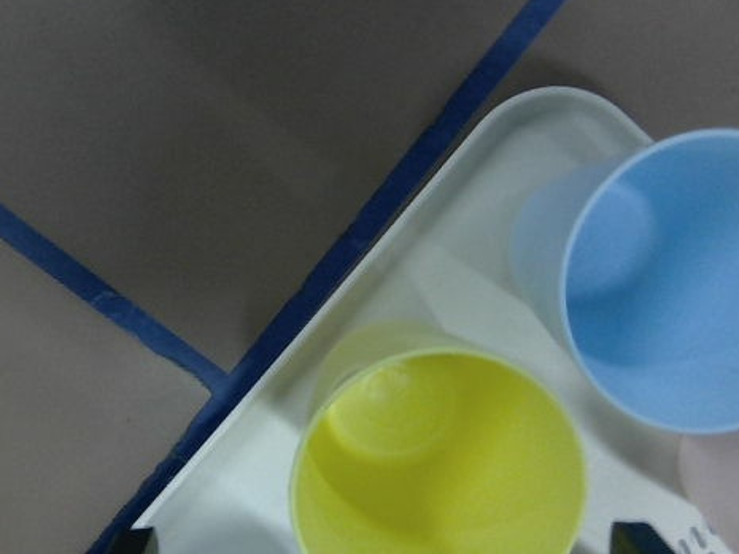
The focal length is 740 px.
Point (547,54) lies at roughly 25.9 centimeters from the camera.
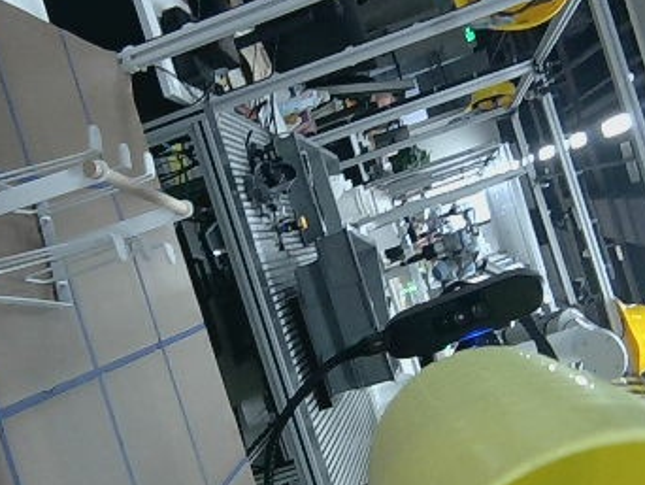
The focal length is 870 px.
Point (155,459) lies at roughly 111.8 centimeters from the camera.
